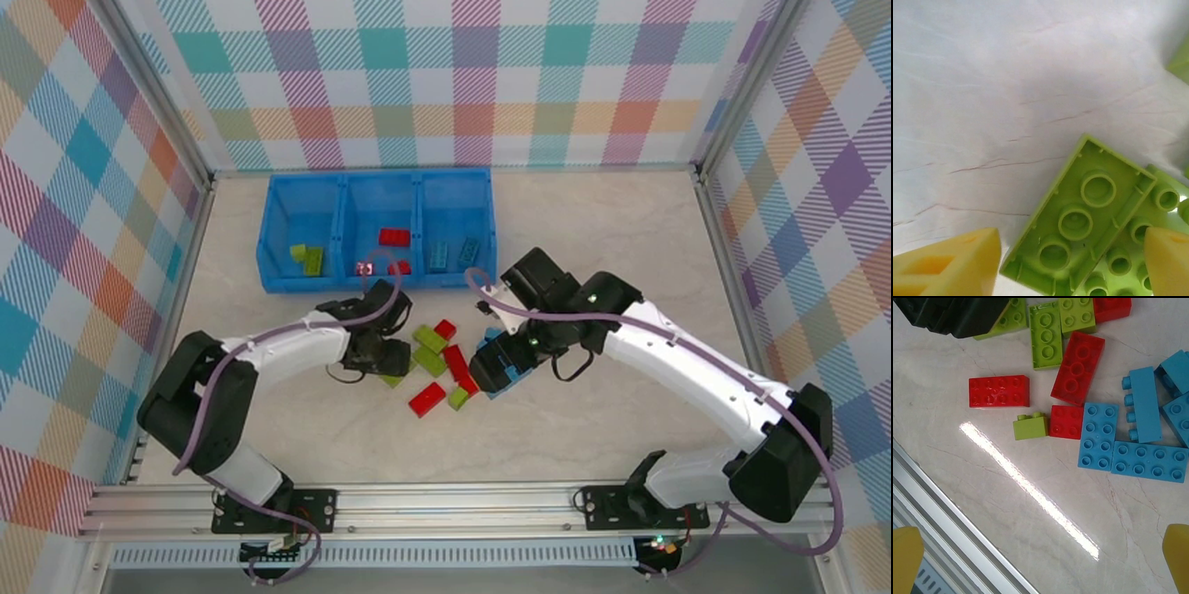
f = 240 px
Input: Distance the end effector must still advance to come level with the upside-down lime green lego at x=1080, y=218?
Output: Estimated 9 millimetres.
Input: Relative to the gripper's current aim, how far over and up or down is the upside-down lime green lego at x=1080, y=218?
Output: Move the gripper 3 millimetres right and 3 millimetres up.
